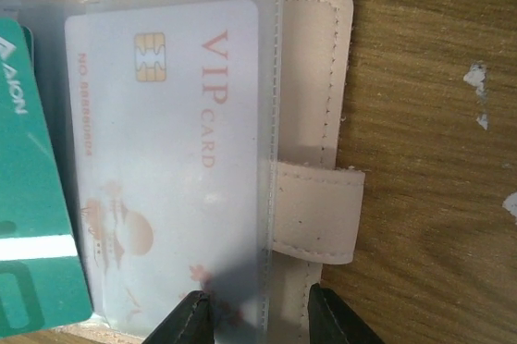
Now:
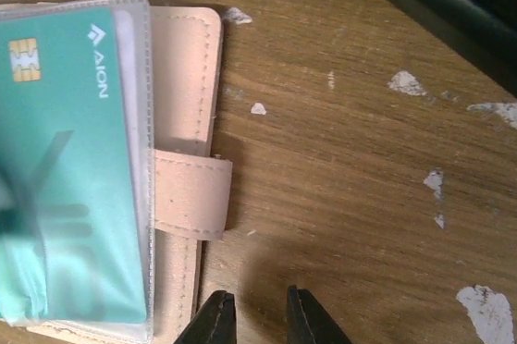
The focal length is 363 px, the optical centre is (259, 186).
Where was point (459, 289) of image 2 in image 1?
[506, 196]
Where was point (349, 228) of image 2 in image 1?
[380, 139]
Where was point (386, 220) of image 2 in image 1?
[421, 126]
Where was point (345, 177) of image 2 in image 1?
[374, 81]
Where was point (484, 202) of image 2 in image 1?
out of view
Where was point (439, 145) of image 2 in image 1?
[481, 35]
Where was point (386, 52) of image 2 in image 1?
out of view
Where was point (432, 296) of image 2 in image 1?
[475, 206]
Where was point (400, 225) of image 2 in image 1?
[437, 130]
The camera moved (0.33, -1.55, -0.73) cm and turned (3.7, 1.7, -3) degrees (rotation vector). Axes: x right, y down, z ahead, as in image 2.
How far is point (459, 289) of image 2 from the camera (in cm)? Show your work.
In image 1: (506, 196)
Lens distortion: small
Without the rotation = (506, 196) rotated by (-3.7, -1.7, 3) degrees = (490, 232)
Shift in y = 232 − 289 = -57 px
Pixels from centre = 232 − 186 = 46 px
Depth = (focal length × move down − pixels from centre × move ahead) ÷ shift = (363 × (-1.55) − 46 × (-0.73)) ÷ (-57) = (-562.65 − (-33.58)) ÷ (-57) = -529.07 ÷ (-57) = 9.3 cm
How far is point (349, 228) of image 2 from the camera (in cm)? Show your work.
In image 1: (380, 139)
Lens distortion: small
Without the rotation = (380, 139) rotated by (-3.7, -1.7, 3) degrees = (369, 169)
Shift in y = 169 − 228 = -59 px
Pixels from centre = 169 − 186 = -17 px
Depth = (focal length × move down − pixels from centre × move ahead) ÷ shift = (363 × (-1.55) − (-17) × (-0.73)) ÷ (-59) = (-562.65 − 12.41) ÷ (-59) = -575.06 ÷ (-59) = 9.7 cm
